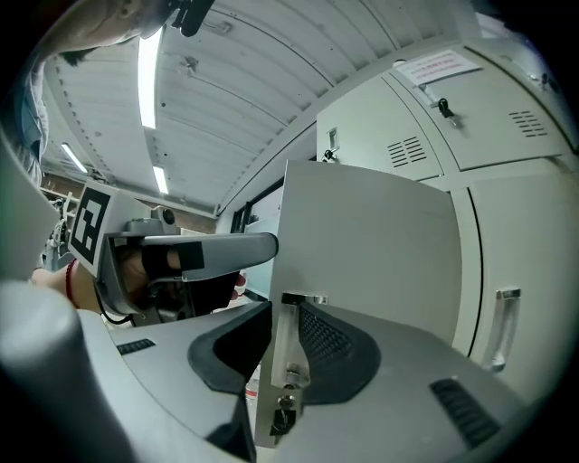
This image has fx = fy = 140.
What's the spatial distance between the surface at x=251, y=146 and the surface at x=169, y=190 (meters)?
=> 2.92
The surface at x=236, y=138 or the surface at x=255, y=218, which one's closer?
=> surface at x=236, y=138
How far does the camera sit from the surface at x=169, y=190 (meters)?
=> 2.96
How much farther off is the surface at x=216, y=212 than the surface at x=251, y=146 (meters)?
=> 2.19
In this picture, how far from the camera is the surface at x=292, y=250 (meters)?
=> 0.12
